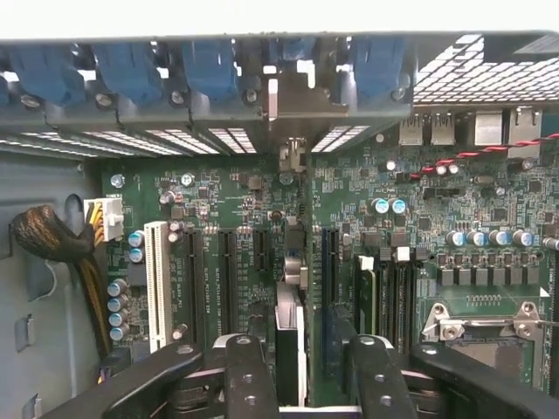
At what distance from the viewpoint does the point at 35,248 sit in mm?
139

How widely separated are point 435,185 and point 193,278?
0.506 ft

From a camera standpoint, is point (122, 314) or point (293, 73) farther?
point (122, 314)

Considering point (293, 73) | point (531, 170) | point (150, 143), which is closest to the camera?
point (293, 73)

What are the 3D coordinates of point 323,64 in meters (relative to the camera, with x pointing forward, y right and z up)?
(0.094, 0.012, 0.041)

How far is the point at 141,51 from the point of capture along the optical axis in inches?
3.12

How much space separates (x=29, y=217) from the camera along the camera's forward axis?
140 mm

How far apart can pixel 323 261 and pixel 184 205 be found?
8.9 centimetres

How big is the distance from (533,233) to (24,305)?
0.905 feet

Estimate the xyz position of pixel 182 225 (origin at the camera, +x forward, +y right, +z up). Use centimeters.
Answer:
(20.5, -5.7, -0.7)

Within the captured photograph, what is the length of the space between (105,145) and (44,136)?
0.090 ft

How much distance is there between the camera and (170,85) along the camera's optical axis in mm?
92

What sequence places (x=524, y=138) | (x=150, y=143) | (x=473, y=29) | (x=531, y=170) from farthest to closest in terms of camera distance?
(x=531, y=170), (x=524, y=138), (x=150, y=143), (x=473, y=29)

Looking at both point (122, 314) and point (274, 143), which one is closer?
point (274, 143)

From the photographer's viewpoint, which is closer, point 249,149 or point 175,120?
point 175,120

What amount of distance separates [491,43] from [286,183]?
140mm

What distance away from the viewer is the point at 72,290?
187 millimetres

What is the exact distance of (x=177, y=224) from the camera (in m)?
0.20

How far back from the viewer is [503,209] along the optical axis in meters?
0.20

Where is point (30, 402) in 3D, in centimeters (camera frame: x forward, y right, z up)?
(15.4, -11.2, -8.6)

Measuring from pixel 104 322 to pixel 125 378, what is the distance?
0.14m

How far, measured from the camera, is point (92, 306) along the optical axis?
0.20 metres

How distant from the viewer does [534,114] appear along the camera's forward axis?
0.17 meters
